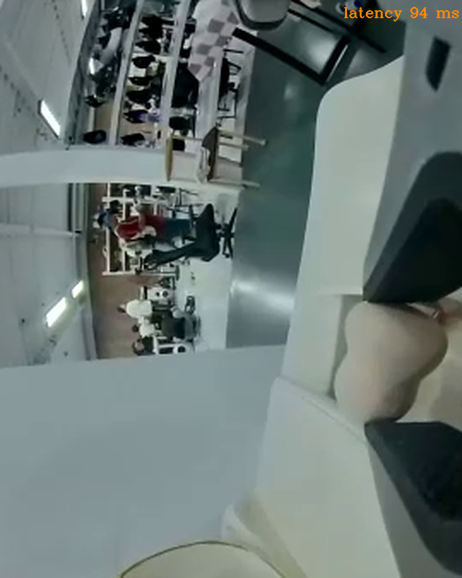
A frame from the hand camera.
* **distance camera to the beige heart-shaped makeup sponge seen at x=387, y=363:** 83 mm
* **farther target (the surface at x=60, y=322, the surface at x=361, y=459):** The surface at x=60, y=322
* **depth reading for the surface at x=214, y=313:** 3352 mm
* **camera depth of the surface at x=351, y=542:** 90 mm
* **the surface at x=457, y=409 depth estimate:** 117 mm
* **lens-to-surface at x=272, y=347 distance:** 692 mm
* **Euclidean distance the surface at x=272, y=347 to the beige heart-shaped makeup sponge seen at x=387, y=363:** 626 mm
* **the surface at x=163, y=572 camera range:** 106 mm
